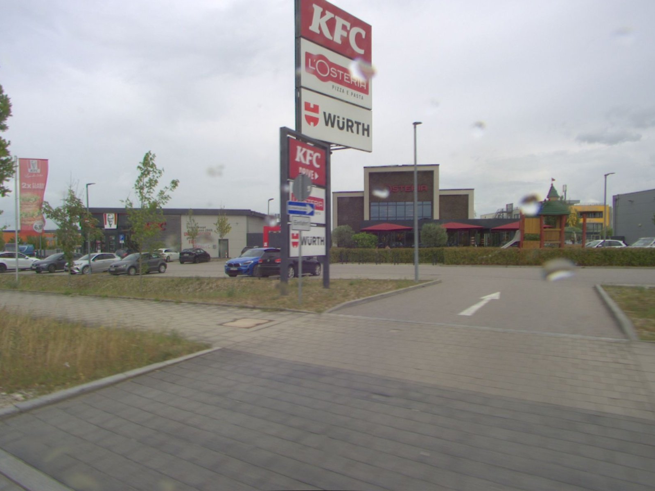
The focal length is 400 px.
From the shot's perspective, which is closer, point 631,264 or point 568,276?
point 568,276

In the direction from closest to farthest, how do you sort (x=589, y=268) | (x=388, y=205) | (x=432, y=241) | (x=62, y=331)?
(x=62, y=331) < (x=589, y=268) < (x=432, y=241) < (x=388, y=205)

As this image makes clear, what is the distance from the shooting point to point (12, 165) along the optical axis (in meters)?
7.34

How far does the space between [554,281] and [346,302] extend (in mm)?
11450

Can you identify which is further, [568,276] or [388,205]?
[388,205]

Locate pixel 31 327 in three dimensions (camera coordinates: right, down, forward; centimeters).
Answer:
(-492, 131, 646)

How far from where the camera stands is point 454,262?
27.3 metres

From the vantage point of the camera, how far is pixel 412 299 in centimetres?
1069

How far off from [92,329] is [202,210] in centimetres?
4550

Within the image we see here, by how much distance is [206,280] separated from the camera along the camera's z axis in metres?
20.5

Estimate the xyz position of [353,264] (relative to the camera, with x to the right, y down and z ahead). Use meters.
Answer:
(1.91, 1.42, 30.38)

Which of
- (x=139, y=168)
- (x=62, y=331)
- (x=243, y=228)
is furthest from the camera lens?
(x=243, y=228)

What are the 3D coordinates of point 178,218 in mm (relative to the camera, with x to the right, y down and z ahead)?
(-18922, -3298, 50335)

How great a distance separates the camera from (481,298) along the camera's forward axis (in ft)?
35.3

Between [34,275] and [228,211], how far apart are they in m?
24.3

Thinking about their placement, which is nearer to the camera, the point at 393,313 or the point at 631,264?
the point at 393,313

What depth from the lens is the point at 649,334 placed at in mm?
6086

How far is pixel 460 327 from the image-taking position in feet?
22.2

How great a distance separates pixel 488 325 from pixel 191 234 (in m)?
41.9

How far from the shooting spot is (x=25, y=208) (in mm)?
20773

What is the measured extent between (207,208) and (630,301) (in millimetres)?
46014

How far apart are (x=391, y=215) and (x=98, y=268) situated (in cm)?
2875

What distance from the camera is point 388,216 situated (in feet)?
146
